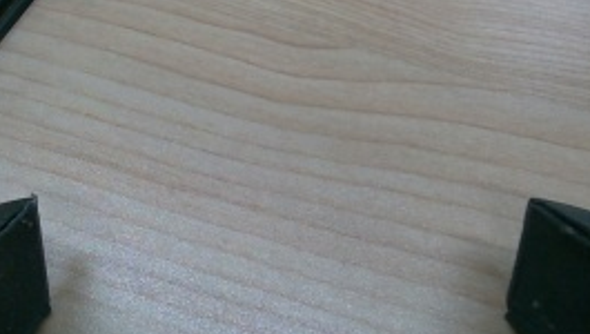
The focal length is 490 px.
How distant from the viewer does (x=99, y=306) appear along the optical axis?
0.091 metres

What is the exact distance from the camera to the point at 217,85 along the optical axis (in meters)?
0.120

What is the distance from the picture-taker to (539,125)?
4.86 inches

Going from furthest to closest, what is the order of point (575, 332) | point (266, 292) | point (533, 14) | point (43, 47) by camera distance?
1. point (533, 14)
2. point (43, 47)
3. point (266, 292)
4. point (575, 332)

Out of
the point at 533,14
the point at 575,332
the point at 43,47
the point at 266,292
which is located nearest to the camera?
the point at 575,332

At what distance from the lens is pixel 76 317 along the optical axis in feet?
0.295

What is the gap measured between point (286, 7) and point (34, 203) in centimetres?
8.8

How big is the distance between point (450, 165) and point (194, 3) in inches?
3.11

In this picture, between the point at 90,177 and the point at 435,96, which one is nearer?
the point at 90,177

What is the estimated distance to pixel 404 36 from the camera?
5.25 inches

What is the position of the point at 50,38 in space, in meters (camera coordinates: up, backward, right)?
(0.034, -0.122, -0.065)

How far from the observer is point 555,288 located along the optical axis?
0.260 ft

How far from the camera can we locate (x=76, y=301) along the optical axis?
0.299ft

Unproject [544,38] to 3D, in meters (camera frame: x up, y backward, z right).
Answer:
(0.034, -0.138, 0.065)

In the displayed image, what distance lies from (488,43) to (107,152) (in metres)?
0.101

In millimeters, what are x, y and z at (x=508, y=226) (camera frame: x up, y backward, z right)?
(-13, -110, 45)

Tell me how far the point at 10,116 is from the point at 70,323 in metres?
0.054

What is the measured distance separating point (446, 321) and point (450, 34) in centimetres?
7.6

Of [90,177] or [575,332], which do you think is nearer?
[575,332]

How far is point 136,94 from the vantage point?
11.6cm

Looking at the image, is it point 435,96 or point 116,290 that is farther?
point 435,96

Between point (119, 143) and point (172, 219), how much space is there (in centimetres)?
2.3

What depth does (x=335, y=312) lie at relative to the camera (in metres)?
0.096
